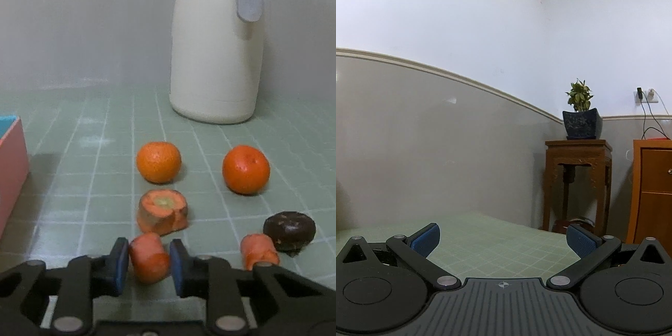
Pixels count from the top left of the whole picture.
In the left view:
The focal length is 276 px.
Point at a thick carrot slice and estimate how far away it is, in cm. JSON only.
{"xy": [163, 211], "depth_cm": 17.2}
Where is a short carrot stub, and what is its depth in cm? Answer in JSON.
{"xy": [149, 262], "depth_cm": 14.1}
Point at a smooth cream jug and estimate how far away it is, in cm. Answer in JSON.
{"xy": [214, 39], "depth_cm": 28.5}
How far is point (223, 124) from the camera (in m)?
0.349
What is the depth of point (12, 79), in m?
0.436
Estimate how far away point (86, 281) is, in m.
0.083
